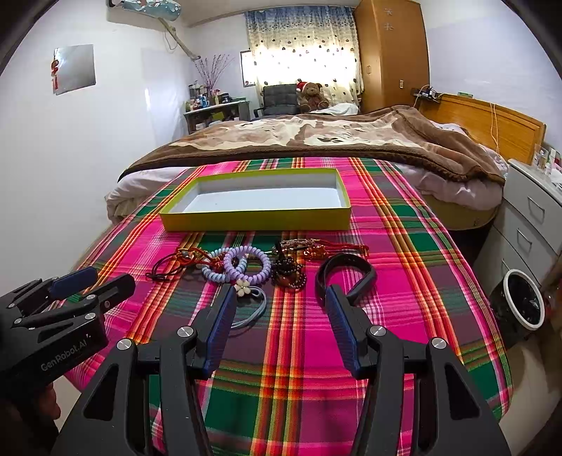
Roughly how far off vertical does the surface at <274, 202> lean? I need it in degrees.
90
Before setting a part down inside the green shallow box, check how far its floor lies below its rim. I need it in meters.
0.03
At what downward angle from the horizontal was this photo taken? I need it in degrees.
35
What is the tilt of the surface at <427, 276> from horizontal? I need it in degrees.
0
